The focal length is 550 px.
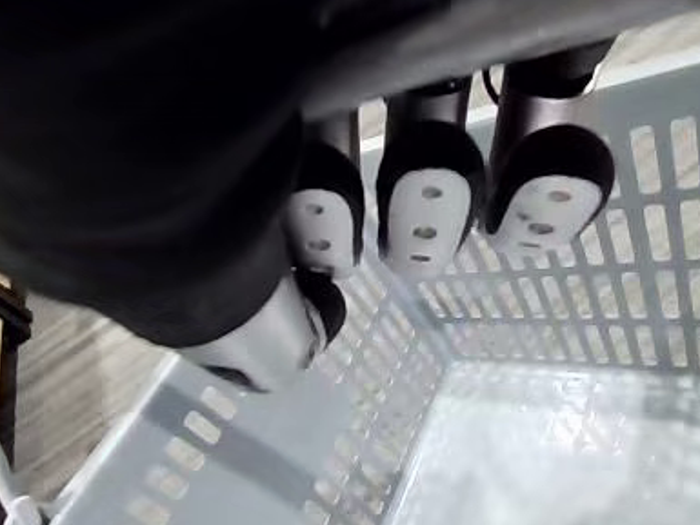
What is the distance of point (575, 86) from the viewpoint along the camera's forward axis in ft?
0.34

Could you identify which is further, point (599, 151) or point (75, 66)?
point (599, 151)

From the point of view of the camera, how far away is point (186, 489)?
23.9 centimetres

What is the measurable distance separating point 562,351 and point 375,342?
0.379 ft

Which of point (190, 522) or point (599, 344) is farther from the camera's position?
point (599, 344)

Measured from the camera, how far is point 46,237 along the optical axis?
60 mm

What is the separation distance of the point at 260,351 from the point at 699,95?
0.19m

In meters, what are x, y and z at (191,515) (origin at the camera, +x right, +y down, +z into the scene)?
(-0.072, 0.115, 0.241)

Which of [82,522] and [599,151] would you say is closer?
[599,151]

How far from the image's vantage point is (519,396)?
355 mm

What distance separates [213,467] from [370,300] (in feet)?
0.45

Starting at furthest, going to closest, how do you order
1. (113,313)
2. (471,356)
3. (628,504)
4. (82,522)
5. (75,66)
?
(471,356) > (628,504) > (82,522) > (113,313) > (75,66)

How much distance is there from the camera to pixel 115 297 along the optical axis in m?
0.07

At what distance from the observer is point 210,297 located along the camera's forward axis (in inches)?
2.90

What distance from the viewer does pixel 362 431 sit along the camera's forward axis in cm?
33.3

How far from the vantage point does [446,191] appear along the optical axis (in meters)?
0.10

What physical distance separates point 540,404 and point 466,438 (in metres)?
0.05

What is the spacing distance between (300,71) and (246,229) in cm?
2.0

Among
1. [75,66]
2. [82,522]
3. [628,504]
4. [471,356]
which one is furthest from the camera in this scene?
[471,356]

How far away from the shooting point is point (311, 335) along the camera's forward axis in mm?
112

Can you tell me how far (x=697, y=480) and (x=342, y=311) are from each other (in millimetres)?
256

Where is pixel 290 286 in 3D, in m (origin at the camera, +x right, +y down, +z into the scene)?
(-0.011, 0.004, 0.096)

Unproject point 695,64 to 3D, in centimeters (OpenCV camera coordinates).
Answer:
(11.8, -6.8, 19.9)
